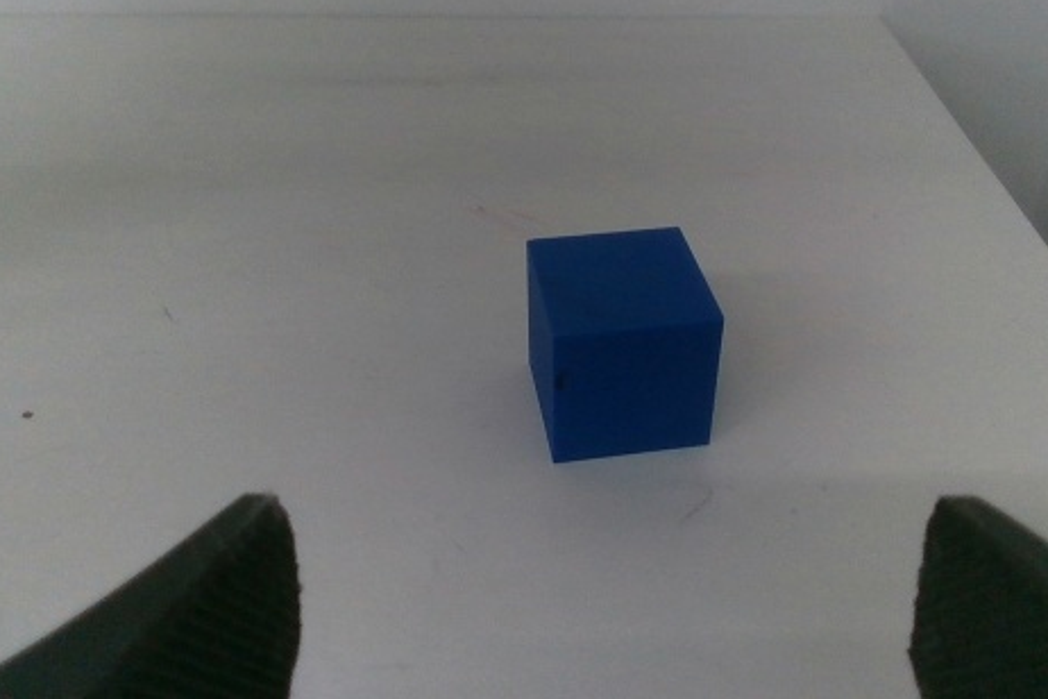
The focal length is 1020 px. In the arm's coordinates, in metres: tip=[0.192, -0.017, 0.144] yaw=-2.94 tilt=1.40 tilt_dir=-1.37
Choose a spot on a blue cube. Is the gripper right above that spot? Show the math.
Blue cube: pixel (627, 321)
Where the gripper would land: below the picture
Error right in the picture ≈ 0.013 m
Error up in the picture ≈ 0.160 m
Picture right, in the arm's axes = (cos(yaw), sin(yaw)) = (cos(-2.94), sin(-2.94)) = (-0.980, -0.200)
Picture up, in the arm's axes = (-sin(yaw), cos(yaw)) = (0.200, -0.980)
Move = error right × picture right + error up × picture up = 0.013 × (-0.980, -0.200) + 0.160 × (0.200, -0.980) = (0.019, -0.159) m
New position = tip + move = (0.192, -0.017) + (0.019, -0.159) = (0.211, -0.176) m
Distance to move = √(0.019² + (-0.159)²) = 0.160 m
Lined up (within 0.02 m)? 0.160 ≥ 0.02, so no
